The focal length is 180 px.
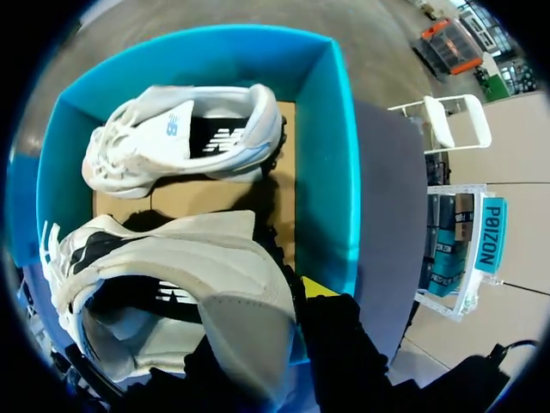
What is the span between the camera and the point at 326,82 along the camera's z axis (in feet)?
0.445

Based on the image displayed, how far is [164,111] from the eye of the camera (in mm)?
135

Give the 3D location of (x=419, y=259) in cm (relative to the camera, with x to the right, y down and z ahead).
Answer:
(30.8, 11.1, 32.6)

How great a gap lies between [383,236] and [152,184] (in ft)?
1.243

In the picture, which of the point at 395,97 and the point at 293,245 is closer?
the point at 293,245

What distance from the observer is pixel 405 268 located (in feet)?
1.024

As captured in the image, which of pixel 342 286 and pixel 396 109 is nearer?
pixel 342 286

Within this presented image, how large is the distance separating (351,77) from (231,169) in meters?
1.573

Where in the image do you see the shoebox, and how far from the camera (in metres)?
[320,155], 0.164 metres

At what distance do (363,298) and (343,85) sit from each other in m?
0.332

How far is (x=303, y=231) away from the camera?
0.217 metres

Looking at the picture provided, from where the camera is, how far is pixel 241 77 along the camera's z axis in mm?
170

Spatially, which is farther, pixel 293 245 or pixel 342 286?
pixel 293 245

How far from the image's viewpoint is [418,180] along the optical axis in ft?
1.041

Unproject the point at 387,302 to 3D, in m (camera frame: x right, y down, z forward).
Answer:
(0.212, 0.192, 0.306)

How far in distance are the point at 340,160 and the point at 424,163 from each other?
34.7cm

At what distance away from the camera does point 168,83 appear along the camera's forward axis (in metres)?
0.144

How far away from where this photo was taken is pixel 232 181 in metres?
0.222
